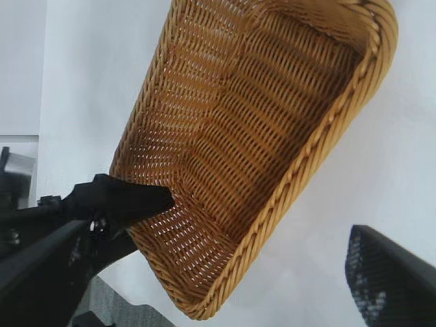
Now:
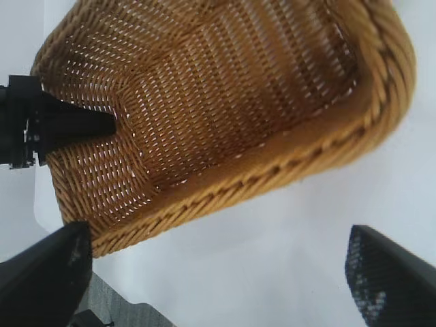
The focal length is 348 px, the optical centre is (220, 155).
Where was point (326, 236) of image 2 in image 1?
[327, 238]
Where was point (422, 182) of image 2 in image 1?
[422, 184]
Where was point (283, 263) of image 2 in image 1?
[285, 266]
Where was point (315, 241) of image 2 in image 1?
[316, 243]
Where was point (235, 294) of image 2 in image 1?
[237, 297]
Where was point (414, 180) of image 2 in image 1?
[415, 183]
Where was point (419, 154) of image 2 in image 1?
[419, 157]
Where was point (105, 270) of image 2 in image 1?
[107, 273]
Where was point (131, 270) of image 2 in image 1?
[133, 272]
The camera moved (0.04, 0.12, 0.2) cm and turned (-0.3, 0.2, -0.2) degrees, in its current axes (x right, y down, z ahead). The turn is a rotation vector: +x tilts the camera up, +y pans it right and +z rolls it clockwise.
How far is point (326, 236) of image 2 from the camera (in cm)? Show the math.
In image 1: (327, 238)
Lens distortion: small
Corrected for the turn = (327, 238) rotated by (0.3, -0.2, 0.2) degrees = (325, 236)
Parallax in x = 325 - 326 = -1 px, too small to triangulate
Estimated depth ≈ 30.2 cm
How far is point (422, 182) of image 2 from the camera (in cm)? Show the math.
In image 1: (422, 184)
Lens distortion: small
Corrected for the turn = (422, 184) rotated by (0.3, -0.2, 0.2) degrees = (420, 183)
Parallax in x = 420 - 422 = -2 px, too small to triangulate
Estimated depth ≈ 25.7 cm
